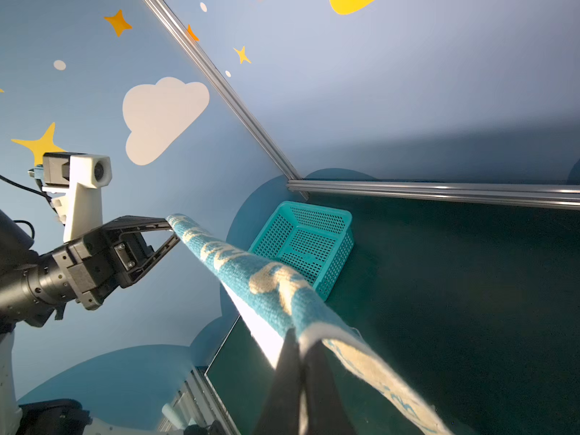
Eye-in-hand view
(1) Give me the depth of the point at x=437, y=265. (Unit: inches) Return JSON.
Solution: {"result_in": 22.4}
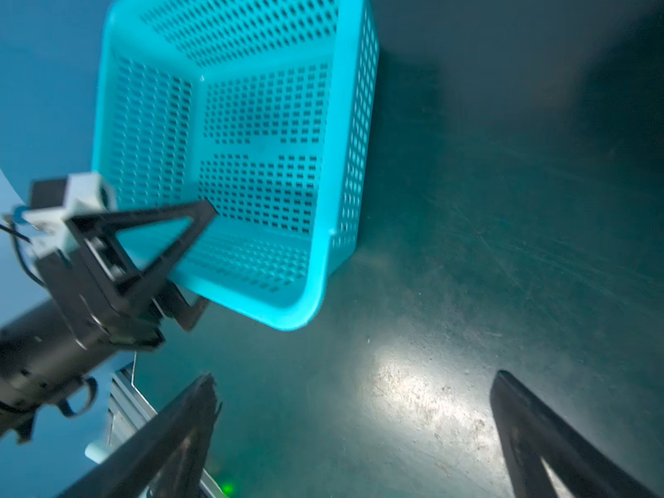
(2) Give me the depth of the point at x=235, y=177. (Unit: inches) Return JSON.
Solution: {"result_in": 13.7}
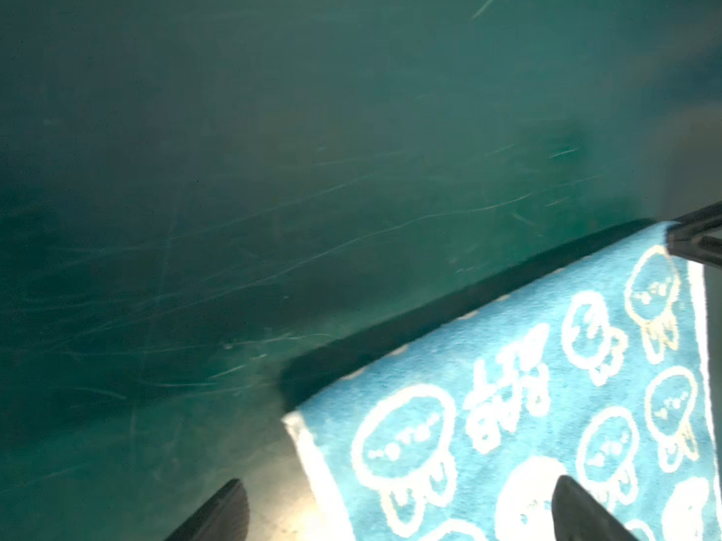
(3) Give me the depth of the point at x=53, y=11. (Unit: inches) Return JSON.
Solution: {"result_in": 4.6}
